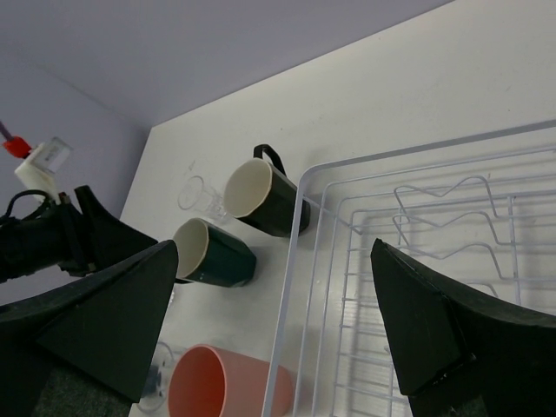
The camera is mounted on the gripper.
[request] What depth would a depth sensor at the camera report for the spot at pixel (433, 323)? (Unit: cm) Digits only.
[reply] 8.6
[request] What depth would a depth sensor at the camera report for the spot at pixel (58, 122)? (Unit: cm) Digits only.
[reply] 81.8
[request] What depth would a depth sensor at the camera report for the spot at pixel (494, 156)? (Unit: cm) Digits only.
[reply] 32.3
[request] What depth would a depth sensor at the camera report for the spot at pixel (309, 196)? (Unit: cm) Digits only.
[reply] 51.4
